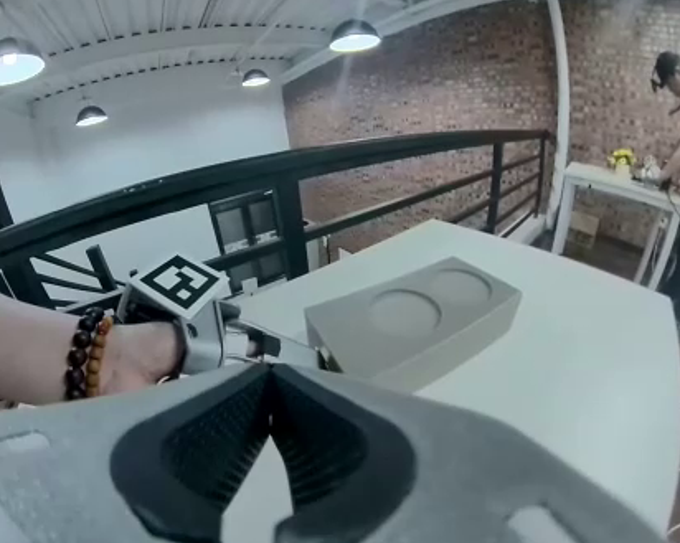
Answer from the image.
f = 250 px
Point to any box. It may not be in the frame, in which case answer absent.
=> (x=418, y=306)
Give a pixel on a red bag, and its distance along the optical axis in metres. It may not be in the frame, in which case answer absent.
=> absent
